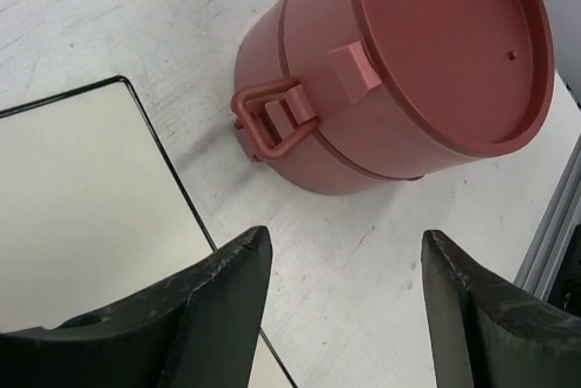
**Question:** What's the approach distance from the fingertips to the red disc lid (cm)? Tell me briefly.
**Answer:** 13.9 cm along the approach axis.

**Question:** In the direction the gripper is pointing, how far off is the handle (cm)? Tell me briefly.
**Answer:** About 7.7 cm along the axis.

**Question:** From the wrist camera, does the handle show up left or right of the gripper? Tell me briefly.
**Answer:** Left!

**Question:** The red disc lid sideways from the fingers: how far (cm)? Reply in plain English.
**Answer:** 5.0 cm right to line up with the red disc lid.

